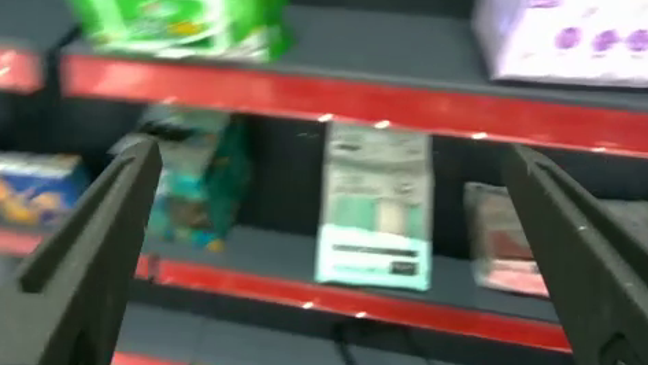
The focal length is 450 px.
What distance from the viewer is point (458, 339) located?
101.5cm

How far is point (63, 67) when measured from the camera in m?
0.444

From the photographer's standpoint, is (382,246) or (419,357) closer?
(382,246)

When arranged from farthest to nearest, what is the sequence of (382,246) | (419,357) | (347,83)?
1. (419,357)
2. (382,246)
3. (347,83)

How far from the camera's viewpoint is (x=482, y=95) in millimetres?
419

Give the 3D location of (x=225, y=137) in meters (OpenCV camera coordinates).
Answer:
(-0.153, -0.068, 0.683)

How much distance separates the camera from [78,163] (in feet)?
2.191

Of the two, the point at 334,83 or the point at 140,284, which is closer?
the point at 334,83

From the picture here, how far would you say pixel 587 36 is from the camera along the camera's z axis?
0.393 m

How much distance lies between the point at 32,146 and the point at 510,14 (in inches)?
36.43

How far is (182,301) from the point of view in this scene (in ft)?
3.299

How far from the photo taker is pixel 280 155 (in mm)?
870

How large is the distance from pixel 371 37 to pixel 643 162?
23.23 inches

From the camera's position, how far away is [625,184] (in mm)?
827

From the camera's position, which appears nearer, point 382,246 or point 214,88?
point 214,88

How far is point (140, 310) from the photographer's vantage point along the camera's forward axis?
3.226 ft

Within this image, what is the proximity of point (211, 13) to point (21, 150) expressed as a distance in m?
0.751

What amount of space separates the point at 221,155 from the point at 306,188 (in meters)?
0.205

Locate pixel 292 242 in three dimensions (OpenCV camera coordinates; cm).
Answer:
(-5.4, 10.1, 75.4)

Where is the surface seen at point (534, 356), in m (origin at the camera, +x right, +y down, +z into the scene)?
(0.450, 0.371, 0.982)

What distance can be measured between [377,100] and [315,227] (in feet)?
1.265

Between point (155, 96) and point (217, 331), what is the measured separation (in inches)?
26.42

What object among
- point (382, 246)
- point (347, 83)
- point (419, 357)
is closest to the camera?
point (347, 83)
